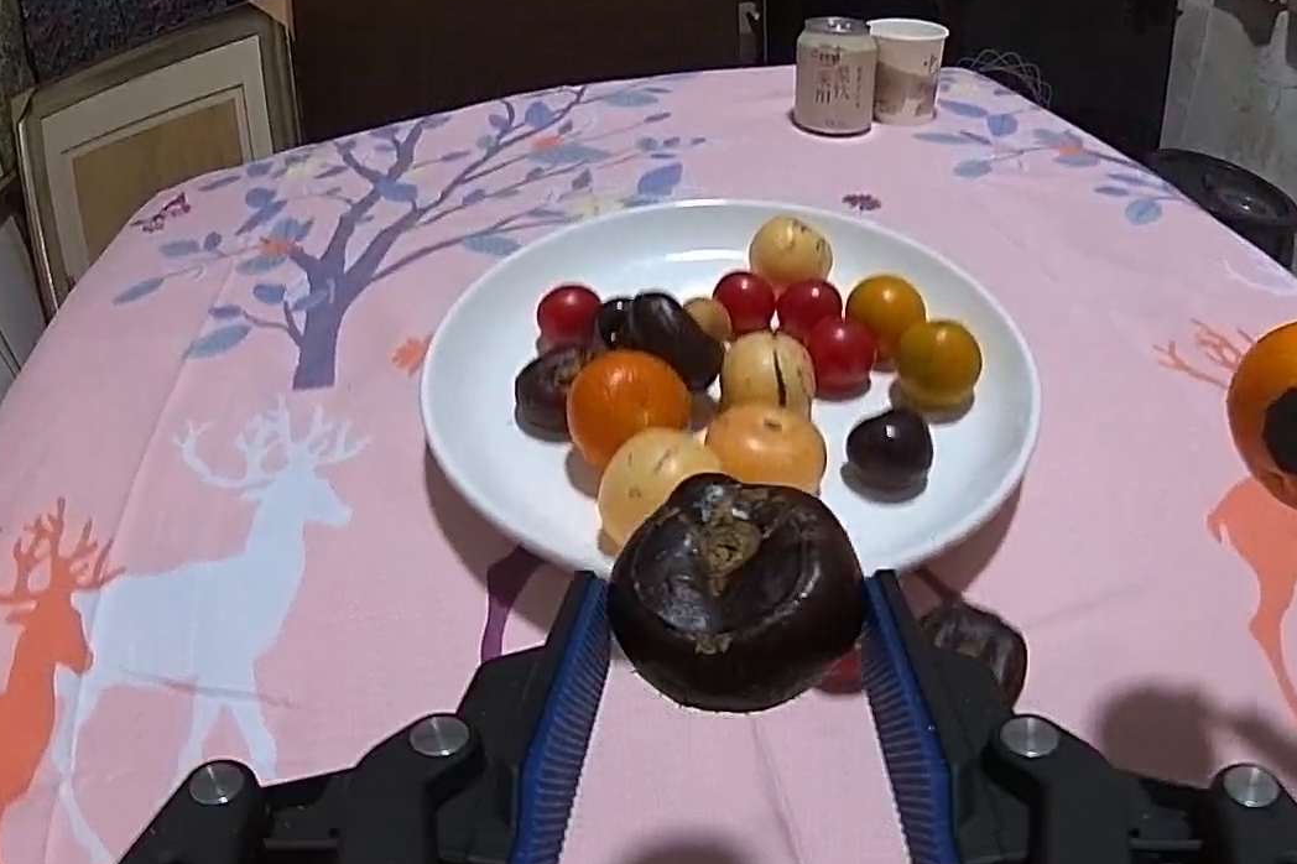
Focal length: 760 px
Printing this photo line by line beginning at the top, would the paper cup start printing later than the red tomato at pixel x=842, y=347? No
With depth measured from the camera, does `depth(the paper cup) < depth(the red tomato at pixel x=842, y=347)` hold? No
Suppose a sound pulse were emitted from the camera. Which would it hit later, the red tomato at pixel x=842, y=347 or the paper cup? The paper cup
